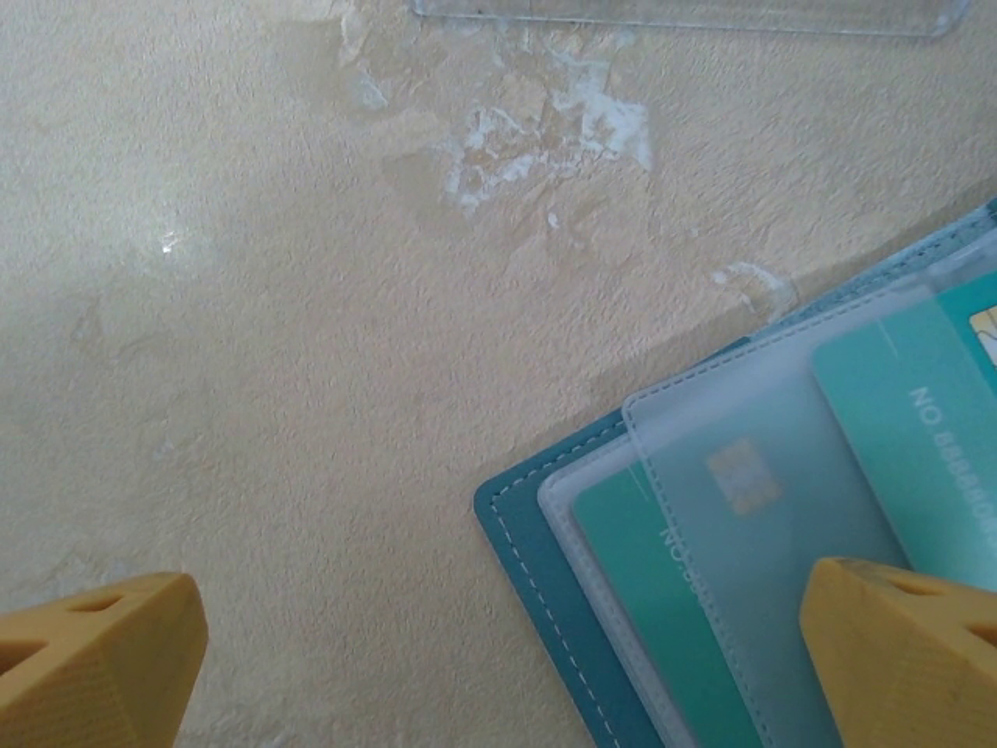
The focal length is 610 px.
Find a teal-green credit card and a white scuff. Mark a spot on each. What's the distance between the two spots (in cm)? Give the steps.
Teal-green credit card: pixel (620, 522), depth ≈ 10.2 cm
White scuff: pixel (781, 296), depth ≈ 11.0 cm
Offset in the image plane ≈ 5.0 cm
Depth offset = 11.0 - 10.2 = 0.8 cm
Total distance = √(offset in the image plane² + depth offset²) = √(5.0² + 0.8²) = 5.1 cm
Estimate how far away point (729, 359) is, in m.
0.104
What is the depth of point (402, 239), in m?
0.126
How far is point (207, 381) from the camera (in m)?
0.131
